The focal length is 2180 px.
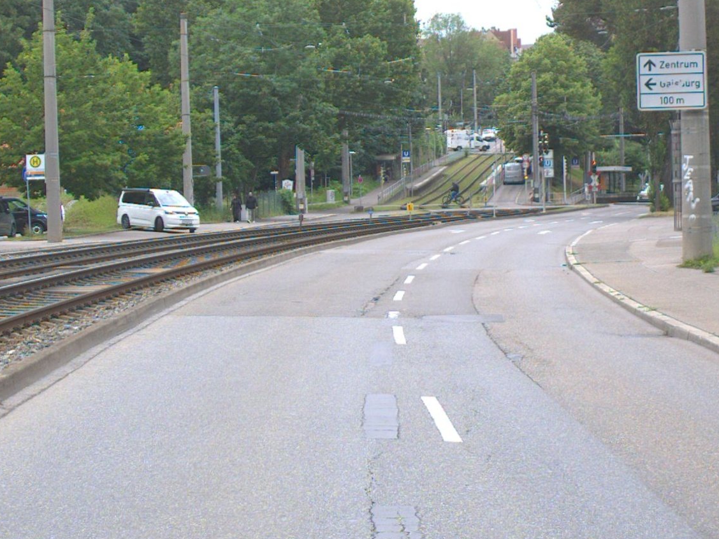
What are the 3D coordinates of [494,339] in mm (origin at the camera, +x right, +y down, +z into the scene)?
(1487, 773, 24232)

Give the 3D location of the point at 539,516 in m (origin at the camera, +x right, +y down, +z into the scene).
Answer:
(0.85, 1.17, 10.42)

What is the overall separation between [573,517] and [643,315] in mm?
18844

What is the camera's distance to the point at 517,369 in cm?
2004

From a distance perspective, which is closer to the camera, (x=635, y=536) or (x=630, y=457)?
(x=635, y=536)

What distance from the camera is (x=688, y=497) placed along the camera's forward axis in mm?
11306

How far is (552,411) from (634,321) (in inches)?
468

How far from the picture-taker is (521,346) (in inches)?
901

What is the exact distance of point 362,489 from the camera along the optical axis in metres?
11.4

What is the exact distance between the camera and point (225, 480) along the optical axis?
37.9 feet

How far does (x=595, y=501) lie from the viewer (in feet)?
36.3

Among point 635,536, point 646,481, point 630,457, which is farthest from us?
point 630,457

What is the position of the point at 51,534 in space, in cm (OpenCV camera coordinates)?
(-136, 116, 961)

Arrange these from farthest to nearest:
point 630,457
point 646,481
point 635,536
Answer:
point 630,457 > point 646,481 > point 635,536

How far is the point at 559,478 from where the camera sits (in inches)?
467

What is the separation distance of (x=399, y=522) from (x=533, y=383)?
8280mm

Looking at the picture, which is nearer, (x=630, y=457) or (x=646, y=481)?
(x=646, y=481)

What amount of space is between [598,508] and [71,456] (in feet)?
10.8

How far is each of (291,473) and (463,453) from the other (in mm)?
1576

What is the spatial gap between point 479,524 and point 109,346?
11419mm

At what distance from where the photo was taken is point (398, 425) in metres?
14.5

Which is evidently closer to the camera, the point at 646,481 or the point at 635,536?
the point at 635,536

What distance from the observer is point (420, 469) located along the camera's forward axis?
39.9ft
